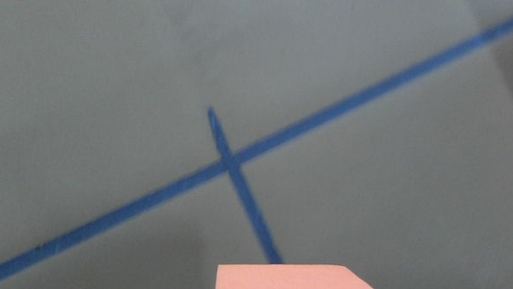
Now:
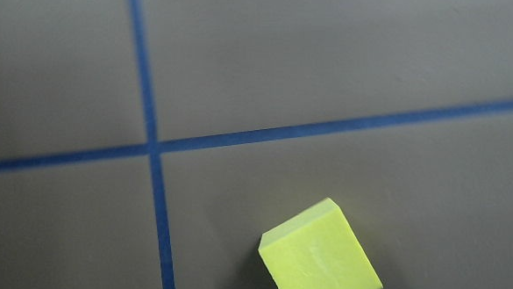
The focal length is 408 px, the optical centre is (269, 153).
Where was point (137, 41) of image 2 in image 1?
out of view
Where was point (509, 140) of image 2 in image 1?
[88, 275]
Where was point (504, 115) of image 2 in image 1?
[74, 246]
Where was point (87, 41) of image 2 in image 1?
out of view
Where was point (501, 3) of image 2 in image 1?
[34, 119]
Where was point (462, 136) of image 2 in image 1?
out of view
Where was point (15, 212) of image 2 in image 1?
out of view
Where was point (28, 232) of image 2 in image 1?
out of view
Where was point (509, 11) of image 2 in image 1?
[46, 125]
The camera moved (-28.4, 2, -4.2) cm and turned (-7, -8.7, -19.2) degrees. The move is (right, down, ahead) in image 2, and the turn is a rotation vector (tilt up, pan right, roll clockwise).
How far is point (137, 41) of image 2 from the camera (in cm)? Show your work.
In image 1: out of view, so can't triangulate
Depth ≈ 33.8 cm
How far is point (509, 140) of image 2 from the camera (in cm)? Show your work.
In image 1: (88, 275)
Lens distortion: small
With the camera's turn undone = (88, 275) rotated by (7, 8.7, 19.2) degrees = (140, 167)
Parallax in x = 140 − 509 = -369 px
Pixels from centre = 140 − 269 = -129 px
Depth = (focal length × move right − pixels from centre × move ahead) / parallax = (408 × (-28.4) − (-129) × (-4.2)) / (-369) = (-11587.2 − 541.8) / (-369) = -12129 / (-369) = 32.9 cm
